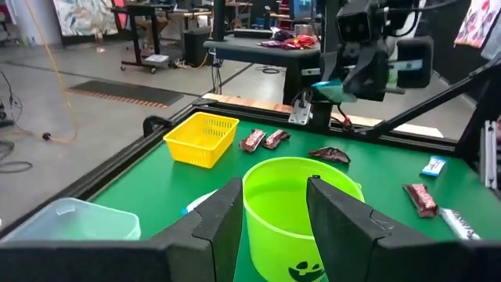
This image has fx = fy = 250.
Compared with the fingertips, the lime-green bucket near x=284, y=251 sits off to the side by 2.3 centimetres to the right.
I need to move sideways to line up with the dark brown candy bar near x=427, y=207, and the move is 28.9 centimetres to the right.
With respect to the gripper tips, the lateral displacement of the yellow basket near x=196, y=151 is 12.3 centimetres to the left.
To be level with the dark brown candy bar near x=427, y=207, the gripper must still advance 27.3 centimetres.
